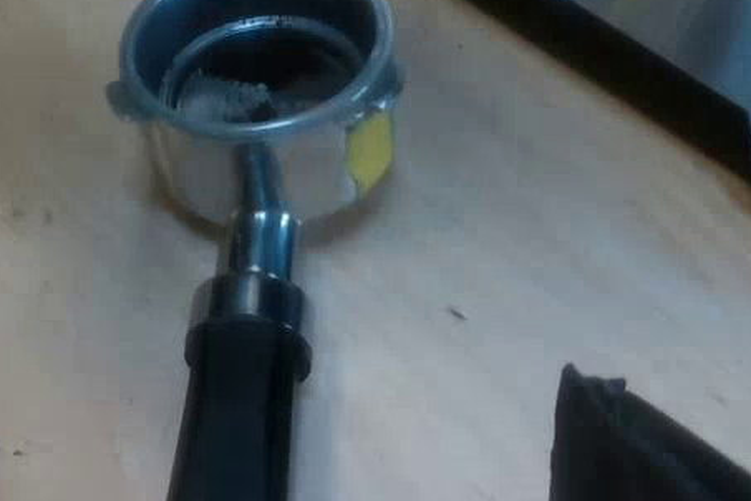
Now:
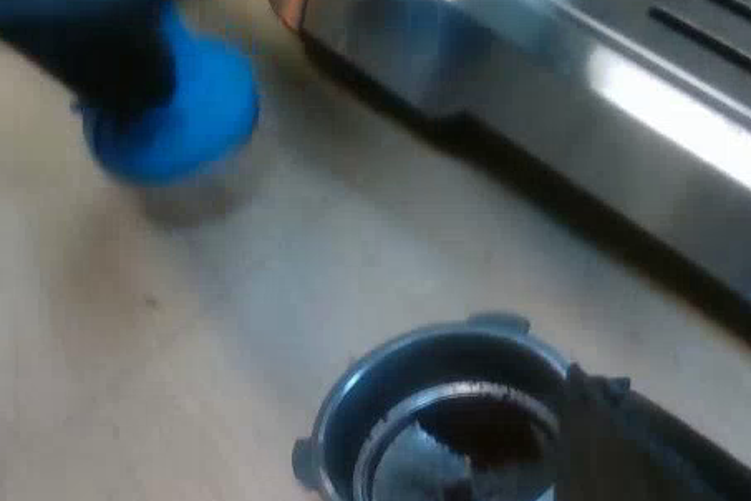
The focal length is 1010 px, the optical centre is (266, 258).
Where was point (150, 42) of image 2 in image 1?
out of view
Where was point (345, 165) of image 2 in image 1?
out of view
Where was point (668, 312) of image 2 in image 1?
[455, 10]
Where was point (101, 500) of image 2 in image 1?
out of view
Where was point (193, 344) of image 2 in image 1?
out of view
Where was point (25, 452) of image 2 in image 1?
out of view
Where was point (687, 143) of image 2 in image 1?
out of view
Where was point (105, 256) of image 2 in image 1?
out of view
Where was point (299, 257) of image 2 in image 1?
out of view
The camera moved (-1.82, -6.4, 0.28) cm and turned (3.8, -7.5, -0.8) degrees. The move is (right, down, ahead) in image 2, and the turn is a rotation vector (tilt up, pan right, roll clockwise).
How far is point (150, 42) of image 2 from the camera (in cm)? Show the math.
Same point in image 1: out of view, so can't triangulate
Depth: about 24.4 cm
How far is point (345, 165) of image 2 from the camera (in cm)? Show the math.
Same point in image 1: out of view, so can't triangulate
Depth: about 31.0 cm
